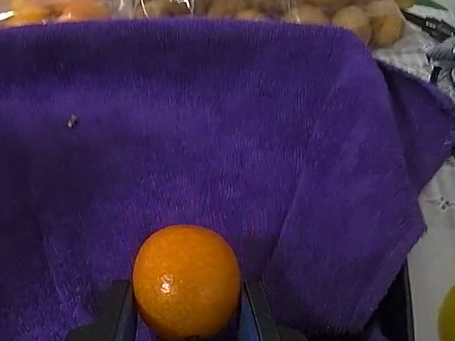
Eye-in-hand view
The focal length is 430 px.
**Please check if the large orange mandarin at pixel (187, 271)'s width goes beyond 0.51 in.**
Yep.

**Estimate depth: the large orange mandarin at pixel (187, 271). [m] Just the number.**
0.109

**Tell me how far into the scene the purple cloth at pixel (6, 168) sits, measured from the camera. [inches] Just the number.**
7.0

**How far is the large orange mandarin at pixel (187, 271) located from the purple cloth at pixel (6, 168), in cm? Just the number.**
11.0

